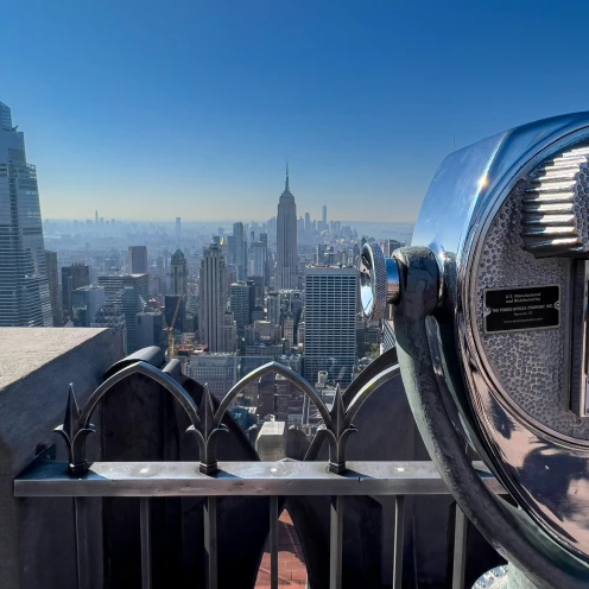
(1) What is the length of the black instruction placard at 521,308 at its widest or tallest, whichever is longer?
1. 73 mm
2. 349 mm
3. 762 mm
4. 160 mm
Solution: 1
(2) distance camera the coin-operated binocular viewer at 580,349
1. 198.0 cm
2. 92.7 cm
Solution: 2
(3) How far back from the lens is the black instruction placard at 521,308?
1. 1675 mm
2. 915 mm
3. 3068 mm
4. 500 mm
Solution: 2
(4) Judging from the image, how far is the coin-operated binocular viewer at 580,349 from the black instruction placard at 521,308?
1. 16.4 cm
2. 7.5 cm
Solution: 2
